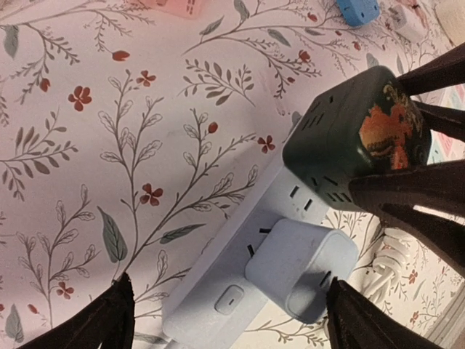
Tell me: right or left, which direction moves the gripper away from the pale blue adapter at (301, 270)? left
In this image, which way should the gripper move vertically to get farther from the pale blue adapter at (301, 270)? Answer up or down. down
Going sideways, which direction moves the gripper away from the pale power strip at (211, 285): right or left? right
